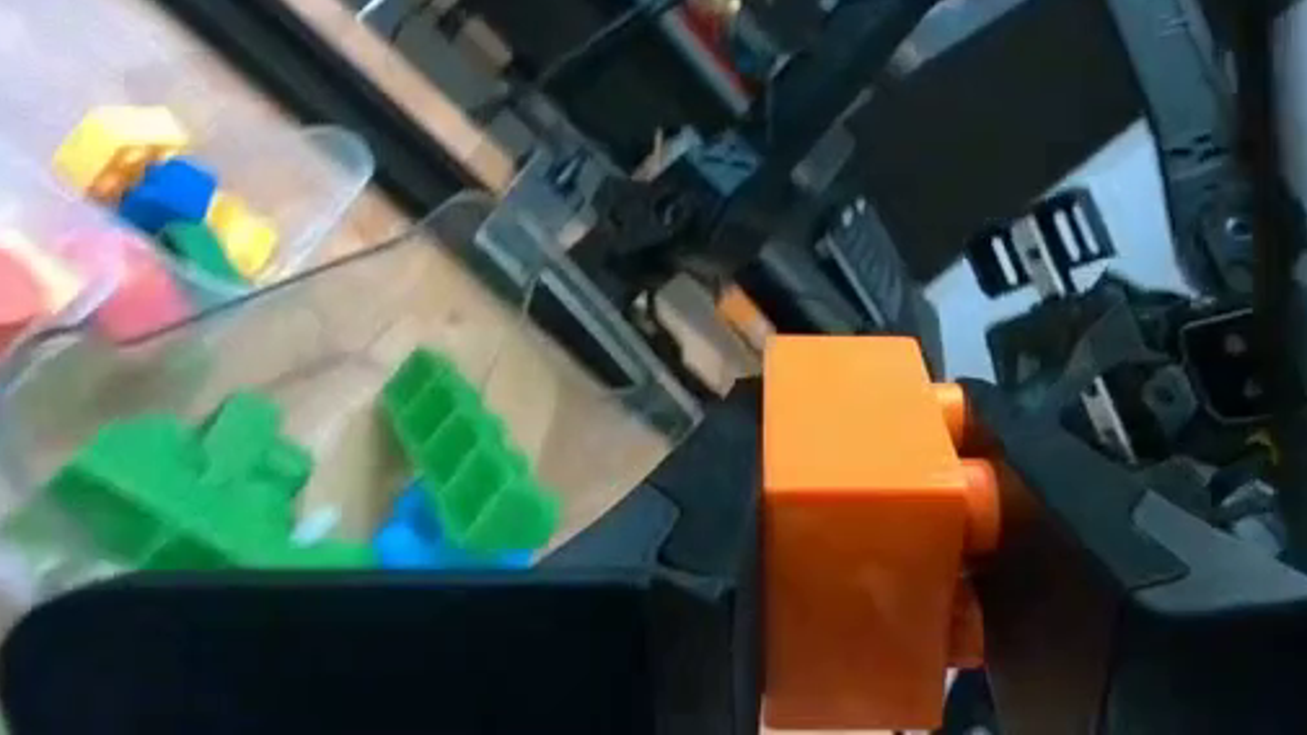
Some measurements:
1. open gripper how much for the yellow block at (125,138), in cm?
3.2 centimeters, roughly.
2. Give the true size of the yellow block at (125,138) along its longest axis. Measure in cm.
around 5.0 centimeters
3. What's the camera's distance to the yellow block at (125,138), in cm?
33.7 centimeters, roughly.
